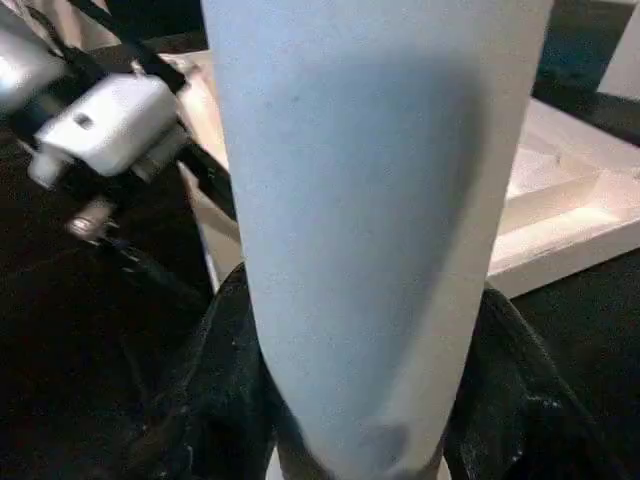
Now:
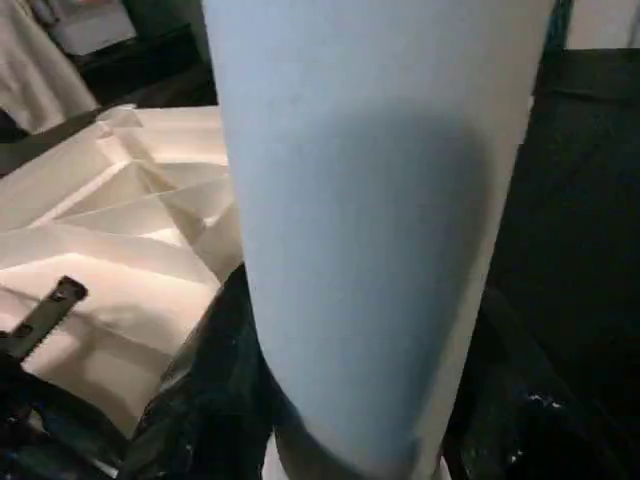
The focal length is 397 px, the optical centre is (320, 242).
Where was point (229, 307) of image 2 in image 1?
on the gripper
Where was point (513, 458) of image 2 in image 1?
on the gripper
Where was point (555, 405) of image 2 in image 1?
on the gripper
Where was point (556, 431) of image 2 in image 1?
on the gripper
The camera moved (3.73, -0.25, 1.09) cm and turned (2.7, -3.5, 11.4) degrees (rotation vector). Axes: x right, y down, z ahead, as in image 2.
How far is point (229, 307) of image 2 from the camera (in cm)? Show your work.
Match in image 1: it moves with the camera, so can't triangulate
Depth by eye ≈ 7.3 cm
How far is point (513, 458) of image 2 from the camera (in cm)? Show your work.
Match in image 1: it moves with the camera, so can't triangulate
Depth by eye ≈ 6.2 cm
